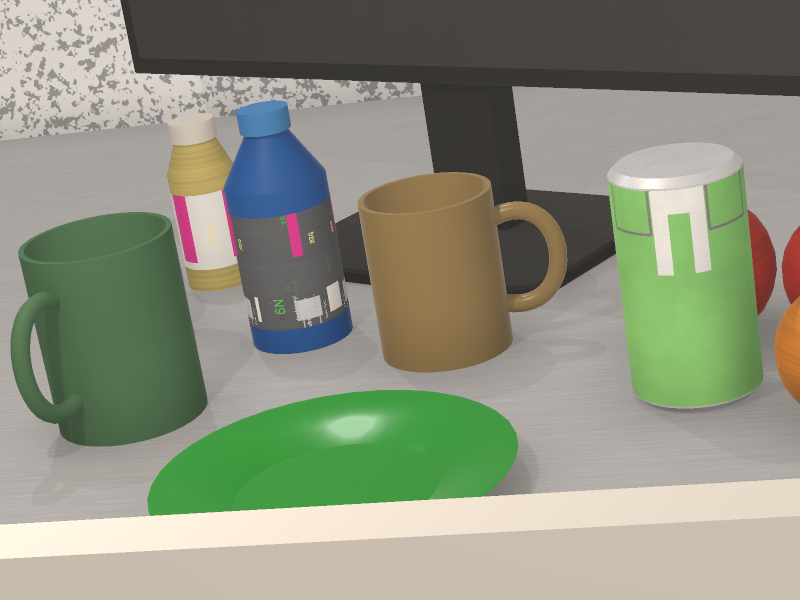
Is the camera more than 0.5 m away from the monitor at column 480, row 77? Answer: Yes
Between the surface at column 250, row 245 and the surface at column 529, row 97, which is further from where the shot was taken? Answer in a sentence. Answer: The surface at column 529, row 97 is further away.
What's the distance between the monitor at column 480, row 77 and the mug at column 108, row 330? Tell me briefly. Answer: roughly 0.319 m
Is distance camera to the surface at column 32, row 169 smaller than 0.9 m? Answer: No
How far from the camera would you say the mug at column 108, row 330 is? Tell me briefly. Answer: Depth: 0.971 m.
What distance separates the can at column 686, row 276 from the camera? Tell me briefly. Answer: Approximately 0.890 m.
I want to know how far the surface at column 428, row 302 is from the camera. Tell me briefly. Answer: About 1.007 m from the camera.
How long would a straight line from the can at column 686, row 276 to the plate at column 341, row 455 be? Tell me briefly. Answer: About 0.192 m, straight-line.
